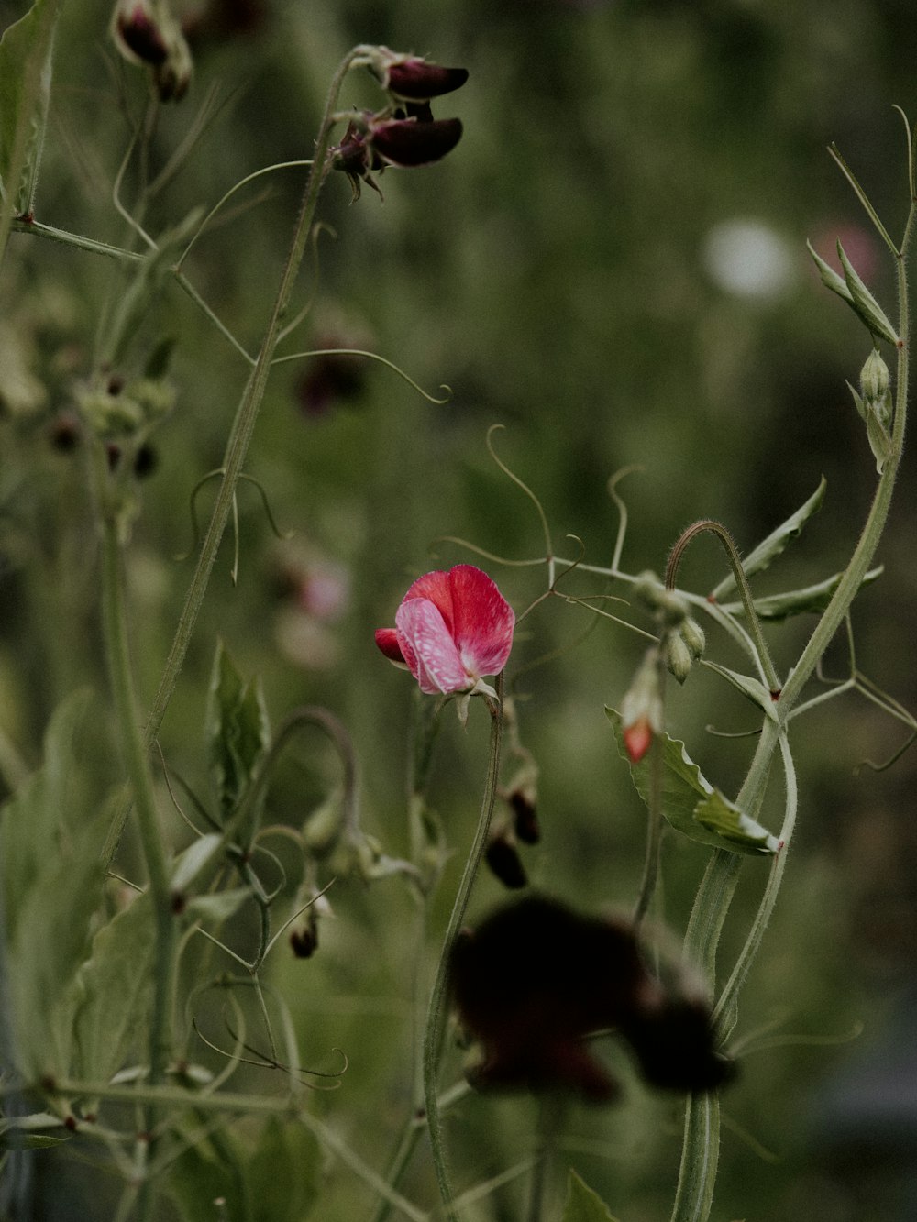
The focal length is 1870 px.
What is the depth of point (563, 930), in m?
0.34
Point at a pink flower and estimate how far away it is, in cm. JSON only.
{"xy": [451, 631], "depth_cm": 43.3}
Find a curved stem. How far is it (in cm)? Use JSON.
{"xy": [244, 432], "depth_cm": 40.2}
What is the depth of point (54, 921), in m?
0.36
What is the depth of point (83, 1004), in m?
0.39
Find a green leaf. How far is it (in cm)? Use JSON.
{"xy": [116, 991], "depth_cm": 38.8}
